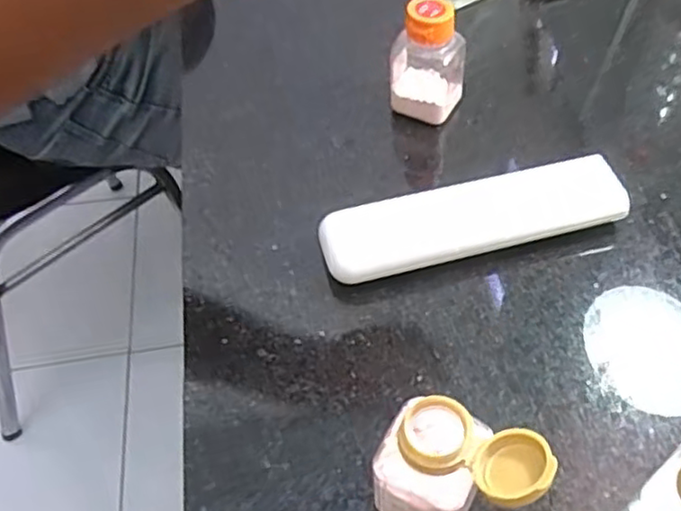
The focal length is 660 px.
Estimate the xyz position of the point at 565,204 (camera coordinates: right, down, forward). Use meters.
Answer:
(0.132, -0.030, 0.375)

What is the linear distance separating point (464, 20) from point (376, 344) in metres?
0.321

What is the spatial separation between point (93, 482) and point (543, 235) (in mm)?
1148

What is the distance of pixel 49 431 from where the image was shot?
1.262 metres

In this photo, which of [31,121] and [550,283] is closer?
[550,283]

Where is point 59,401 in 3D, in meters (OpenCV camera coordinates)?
(-0.499, 0.268, 1.264)

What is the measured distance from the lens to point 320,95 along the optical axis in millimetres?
484

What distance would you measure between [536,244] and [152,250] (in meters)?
0.936

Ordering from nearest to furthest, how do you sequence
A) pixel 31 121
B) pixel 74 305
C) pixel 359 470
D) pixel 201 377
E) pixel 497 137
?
pixel 359 470, pixel 201 377, pixel 497 137, pixel 31 121, pixel 74 305

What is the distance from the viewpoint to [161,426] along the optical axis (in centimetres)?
130.1

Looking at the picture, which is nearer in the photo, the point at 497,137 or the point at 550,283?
the point at 550,283

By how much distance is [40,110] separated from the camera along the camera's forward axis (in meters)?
0.831

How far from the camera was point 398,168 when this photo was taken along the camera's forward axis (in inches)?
17.23

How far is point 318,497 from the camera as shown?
29.8 centimetres

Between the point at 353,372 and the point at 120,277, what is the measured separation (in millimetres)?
972

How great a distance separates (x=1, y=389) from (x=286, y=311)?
0.964 meters

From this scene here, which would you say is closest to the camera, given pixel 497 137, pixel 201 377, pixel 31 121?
pixel 201 377

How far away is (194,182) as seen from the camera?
1.420 feet

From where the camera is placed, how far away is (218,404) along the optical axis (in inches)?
13.12

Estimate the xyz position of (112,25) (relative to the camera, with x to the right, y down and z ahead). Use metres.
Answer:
(-0.093, -0.095, 0.304)

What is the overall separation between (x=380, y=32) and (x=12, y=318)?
3.216 feet

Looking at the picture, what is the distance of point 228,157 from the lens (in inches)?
17.51

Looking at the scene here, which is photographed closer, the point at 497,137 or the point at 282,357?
the point at 282,357
